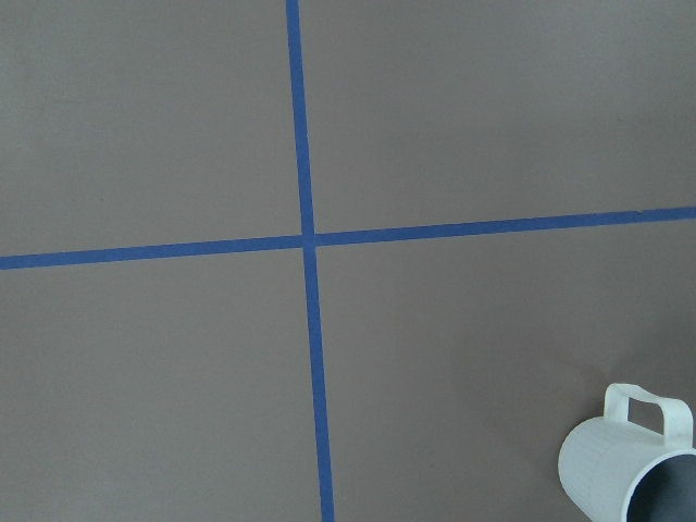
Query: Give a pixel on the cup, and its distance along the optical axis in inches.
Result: (635, 458), 12.4 in
